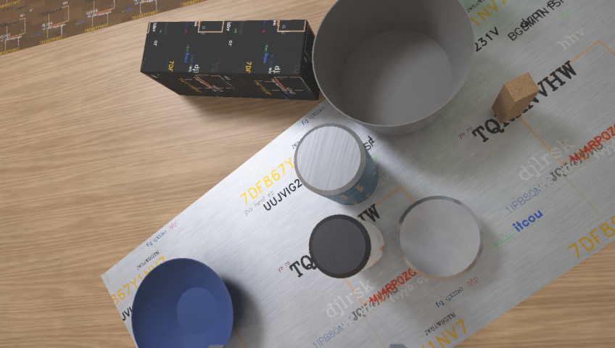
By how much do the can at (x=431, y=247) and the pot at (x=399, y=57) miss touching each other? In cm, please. 7.2
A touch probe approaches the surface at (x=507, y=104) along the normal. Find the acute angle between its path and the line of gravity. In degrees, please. 90
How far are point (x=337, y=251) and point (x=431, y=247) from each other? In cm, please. 12.5
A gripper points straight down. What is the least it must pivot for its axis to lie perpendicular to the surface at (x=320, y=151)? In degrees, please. 0
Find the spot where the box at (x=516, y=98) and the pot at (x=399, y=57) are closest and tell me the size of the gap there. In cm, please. 3.3
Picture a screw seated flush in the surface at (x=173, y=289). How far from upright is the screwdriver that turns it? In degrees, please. 38
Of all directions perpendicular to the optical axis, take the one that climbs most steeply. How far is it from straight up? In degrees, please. 73
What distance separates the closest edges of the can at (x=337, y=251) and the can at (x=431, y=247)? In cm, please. 1.5
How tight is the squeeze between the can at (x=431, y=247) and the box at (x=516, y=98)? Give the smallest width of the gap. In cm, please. 9.8
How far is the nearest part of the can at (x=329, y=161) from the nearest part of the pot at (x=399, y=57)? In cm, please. 1.3
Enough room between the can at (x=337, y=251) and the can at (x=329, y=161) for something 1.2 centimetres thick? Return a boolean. true
